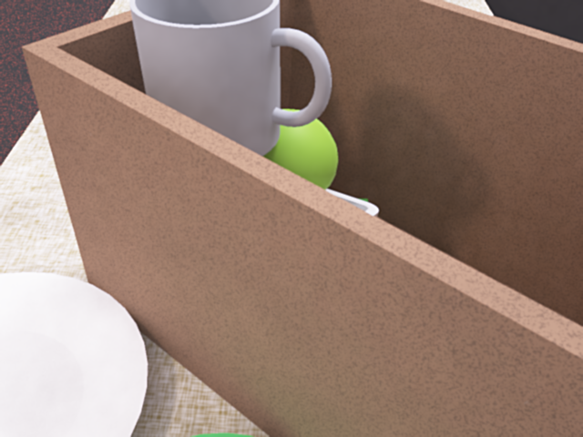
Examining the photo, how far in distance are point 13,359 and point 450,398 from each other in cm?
32.9

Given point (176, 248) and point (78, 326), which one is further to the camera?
point (78, 326)

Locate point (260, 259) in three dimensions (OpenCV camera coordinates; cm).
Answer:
(-1.6, 2.1, 27.9)

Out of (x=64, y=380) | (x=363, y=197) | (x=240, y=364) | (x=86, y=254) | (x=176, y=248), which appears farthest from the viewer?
(x=363, y=197)

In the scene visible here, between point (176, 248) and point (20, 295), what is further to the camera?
point (20, 295)

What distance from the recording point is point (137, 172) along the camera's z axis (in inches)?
12.36

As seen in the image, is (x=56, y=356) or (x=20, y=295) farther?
(x=20, y=295)

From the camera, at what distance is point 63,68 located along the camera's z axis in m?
0.309

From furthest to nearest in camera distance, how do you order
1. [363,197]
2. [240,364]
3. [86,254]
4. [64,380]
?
[363,197] → [86,254] → [64,380] → [240,364]

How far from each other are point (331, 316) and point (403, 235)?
6.3 centimetres

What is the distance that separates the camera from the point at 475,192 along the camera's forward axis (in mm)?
473

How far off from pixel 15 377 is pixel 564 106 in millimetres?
439

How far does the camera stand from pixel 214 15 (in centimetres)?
37.6

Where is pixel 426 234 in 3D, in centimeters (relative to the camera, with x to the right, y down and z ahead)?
(13.0, 1.5, 53.2)

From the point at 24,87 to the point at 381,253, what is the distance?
2.612 meters

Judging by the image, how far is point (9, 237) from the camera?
20.24 inches

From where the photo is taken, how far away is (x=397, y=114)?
48.3 centimetres

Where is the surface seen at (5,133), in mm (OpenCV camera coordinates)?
(-1128, -337, 2192)

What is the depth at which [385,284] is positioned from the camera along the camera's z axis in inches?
8.99

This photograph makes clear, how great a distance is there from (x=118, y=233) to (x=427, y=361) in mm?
227

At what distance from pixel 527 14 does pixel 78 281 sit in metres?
1.387

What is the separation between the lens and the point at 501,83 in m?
0.411

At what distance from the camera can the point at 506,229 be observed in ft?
1.552
